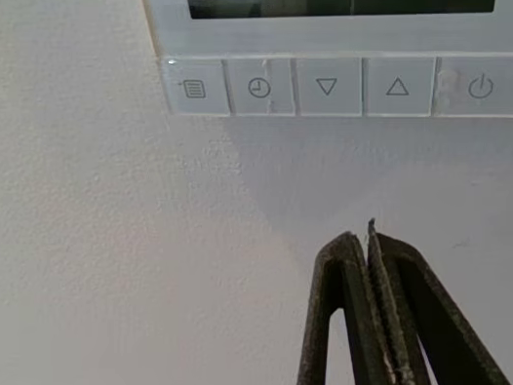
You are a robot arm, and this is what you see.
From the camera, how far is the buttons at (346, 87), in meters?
around 0.144 m
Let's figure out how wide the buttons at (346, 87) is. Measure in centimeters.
around 1.5 cm
